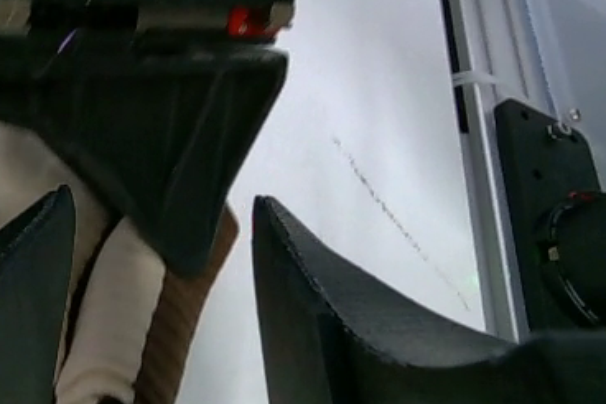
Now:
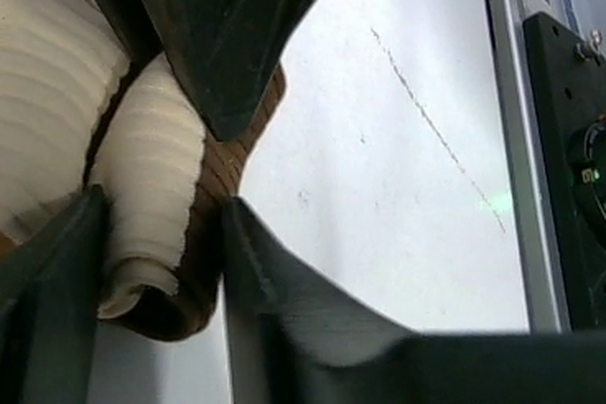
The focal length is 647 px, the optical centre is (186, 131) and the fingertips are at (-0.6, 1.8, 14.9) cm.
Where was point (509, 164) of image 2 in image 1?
[477, 247]
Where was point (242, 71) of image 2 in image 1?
[192, 222]
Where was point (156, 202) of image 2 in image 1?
[115, 327]
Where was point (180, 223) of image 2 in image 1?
[137, 346]
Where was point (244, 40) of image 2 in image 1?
[188, 200]
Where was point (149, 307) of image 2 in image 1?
out of view
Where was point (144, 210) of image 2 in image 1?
[103, 333]
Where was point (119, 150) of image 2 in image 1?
[91, 291]
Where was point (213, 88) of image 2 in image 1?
[166, 239]
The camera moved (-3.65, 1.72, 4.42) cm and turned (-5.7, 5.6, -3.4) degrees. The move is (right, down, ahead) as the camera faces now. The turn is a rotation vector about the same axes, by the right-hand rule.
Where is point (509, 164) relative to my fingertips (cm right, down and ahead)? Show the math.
Match in image 1: (477, 247)
Lens distortion: small
Without the rotation = (477, 247) rotated by (5.7, -5.6, 3.4) degrees = (396, 193)
Shift in x = 396 - 509 = -113 px
Pixels from centre = 396 - 186 = 210 px
Depth = (focal length * move right - pixels from centre * move ahead) / shift = (647 * (-3.65) - 210 * 4.42) / (-113) = (-2361.55 - 928.2) / (-113) = -3289.75 / (-113) = 29.1 cm
Right of the camera ≈ 14.7 cm
Down from the camera ≈ 1.5 cm
Offset = (right, down, depth) - fingertips = (14.7, 1.5, 29.1) - (-0.6, 1.8, 14.9) = (15.3, -0.3, 14.2) cm
Between the fingers? no
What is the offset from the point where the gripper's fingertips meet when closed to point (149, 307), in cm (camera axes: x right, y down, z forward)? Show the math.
Match in image 1: out of view, so can't triangulate
Depth ≈ 14.8 cm
Right of the camera = (x - centre x) * depth / focal length = (149 - 186) * 14.8 / 647 = -0.8 cm
Down from the camera = (y - centre y) * depth / focal length = (307 - 131) * 14.8 / 647 = 4.0 cm
Offset = (right, down, depth) - fingertips = (-0.8, 4.0, 14.8) - (-0.6, 1.8, 14.9) = (-0.2, 2.2, -0.1) cm
Between the fingers? maybe
